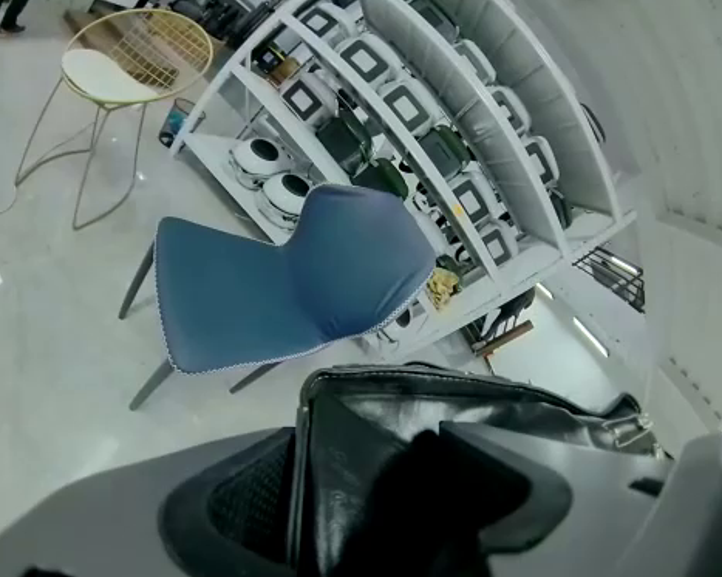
Camera-to-surface at (415, 144) range? Report lengths in cm. Use a full sentence.
The photo places the surface at (415, 144) at a depth of 95.3 centimeters.

Camera-to-surface at (466, 191) range? Report lengths in cm. Use a full sentence.
The photo places the surface at (466, 191) at a depth of 117.3 centimeters.

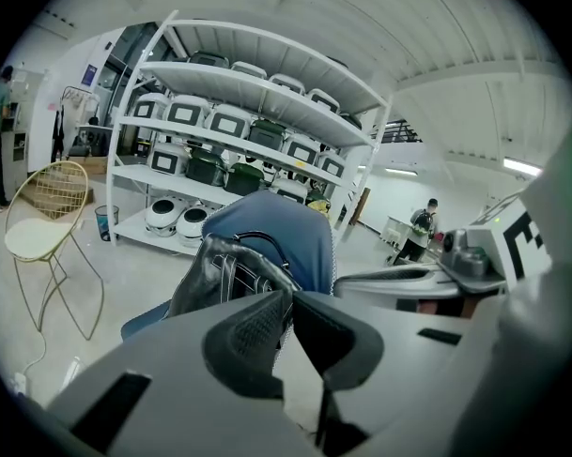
Camera-to-surface at (363, 182) range? Report lengths in cm. Use a full sentence.
The photo places the surface at (363, 182) at a depth of 103.3 centimeters.

Camera-to-surface at (251, 96) range? Report lengths in cm. Use a full sentence.
The photo places the surface at (251, 96) at a depth of 82.3 centimeters.

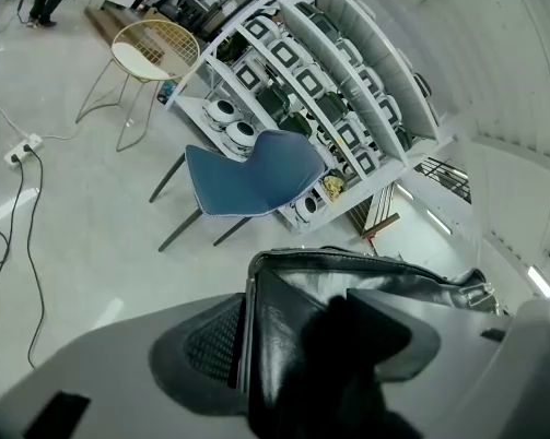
Camera-to-surface at (312, 64) range? Report lengths in cm. Use a full sentence.
The photo places the surface at (312, 64) at a depth of 75.3 centimeters.

Camera-to-surface at (303, 147) range? Report lengths in cm. Use a full sentence.
The photo places the surface at (303, 147) at a depth of 60.0 centimeters.

